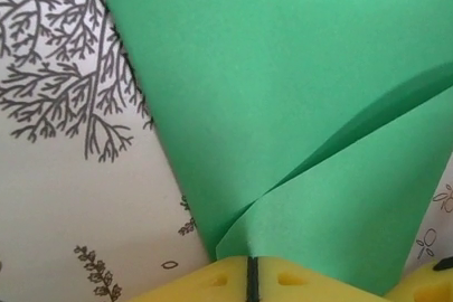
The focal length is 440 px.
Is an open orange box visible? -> No
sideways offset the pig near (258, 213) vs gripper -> Pig not visible
Say whether the paper near (285, 16) is less than 30 mm from the pincer tips. -> No
